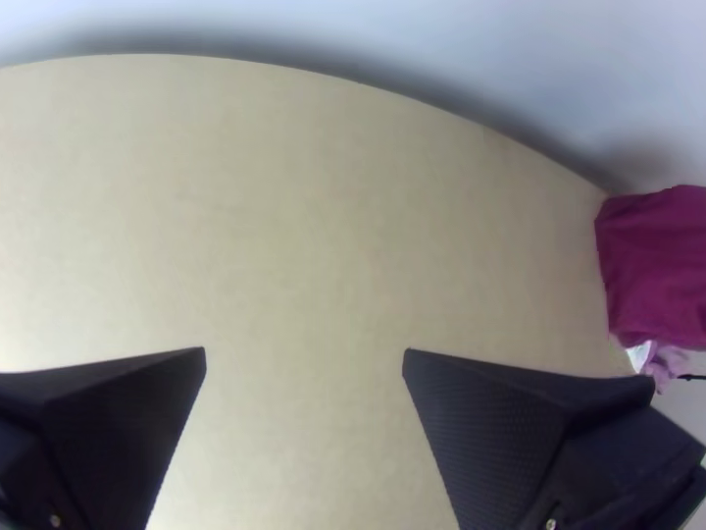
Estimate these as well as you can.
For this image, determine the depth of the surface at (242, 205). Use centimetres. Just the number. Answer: 24
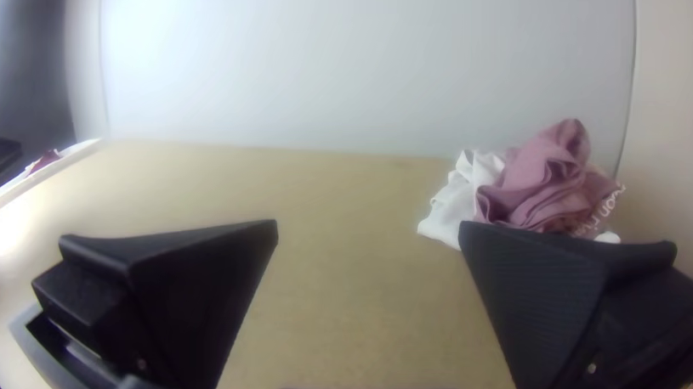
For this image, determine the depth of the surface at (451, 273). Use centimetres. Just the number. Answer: 27
